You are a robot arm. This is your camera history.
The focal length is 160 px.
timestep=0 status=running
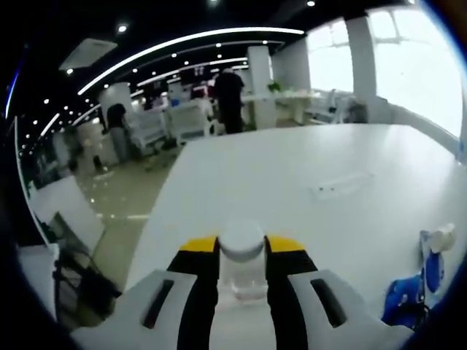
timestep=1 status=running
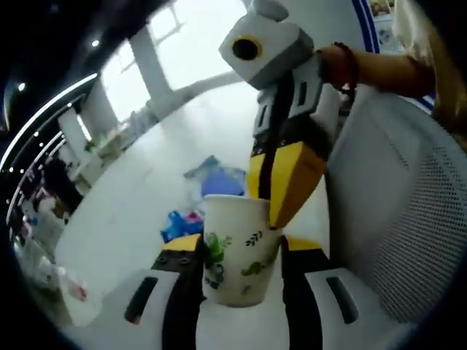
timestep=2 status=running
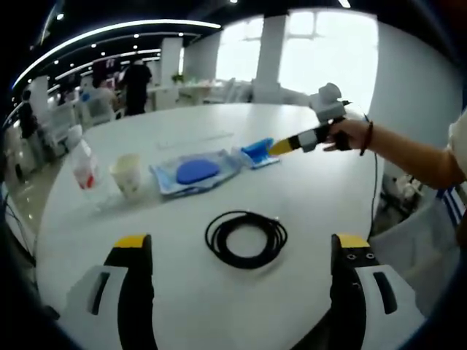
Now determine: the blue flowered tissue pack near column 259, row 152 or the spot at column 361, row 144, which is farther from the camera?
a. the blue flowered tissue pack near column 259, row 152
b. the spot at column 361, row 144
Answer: a
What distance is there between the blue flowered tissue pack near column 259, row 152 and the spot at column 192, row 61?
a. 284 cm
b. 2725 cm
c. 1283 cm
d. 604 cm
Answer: d
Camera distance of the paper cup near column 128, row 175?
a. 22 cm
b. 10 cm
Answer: a
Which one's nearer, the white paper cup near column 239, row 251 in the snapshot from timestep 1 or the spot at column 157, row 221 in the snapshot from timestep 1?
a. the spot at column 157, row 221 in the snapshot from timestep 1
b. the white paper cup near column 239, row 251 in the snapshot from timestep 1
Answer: b
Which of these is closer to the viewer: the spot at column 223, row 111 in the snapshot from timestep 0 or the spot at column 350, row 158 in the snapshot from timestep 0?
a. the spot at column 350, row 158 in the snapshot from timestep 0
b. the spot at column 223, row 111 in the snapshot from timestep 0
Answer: a
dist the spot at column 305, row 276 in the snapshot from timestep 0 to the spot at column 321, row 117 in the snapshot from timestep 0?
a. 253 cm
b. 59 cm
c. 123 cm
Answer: a
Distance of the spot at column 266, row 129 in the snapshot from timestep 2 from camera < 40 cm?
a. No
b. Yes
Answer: a
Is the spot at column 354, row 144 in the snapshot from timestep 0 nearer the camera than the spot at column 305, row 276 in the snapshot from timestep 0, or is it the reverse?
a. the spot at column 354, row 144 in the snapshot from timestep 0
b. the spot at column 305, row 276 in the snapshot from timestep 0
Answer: b
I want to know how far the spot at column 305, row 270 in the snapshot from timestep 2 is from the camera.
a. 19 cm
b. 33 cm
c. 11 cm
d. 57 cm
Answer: a
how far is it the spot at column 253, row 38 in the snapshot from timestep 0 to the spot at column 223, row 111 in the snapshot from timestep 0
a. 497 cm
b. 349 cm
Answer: b
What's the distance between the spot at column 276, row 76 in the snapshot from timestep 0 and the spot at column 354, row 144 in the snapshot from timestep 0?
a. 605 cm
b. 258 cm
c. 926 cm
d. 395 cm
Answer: a
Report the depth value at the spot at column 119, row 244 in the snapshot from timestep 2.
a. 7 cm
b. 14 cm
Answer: a
